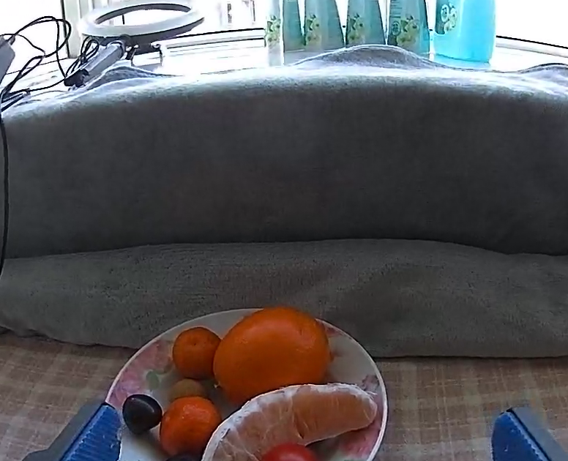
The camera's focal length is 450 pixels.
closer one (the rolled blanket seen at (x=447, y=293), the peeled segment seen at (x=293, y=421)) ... the peeled segment
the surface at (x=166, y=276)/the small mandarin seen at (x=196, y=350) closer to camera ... the small mandarin seen at (x=196, y=350)
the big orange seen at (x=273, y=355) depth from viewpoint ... 0.257 metres
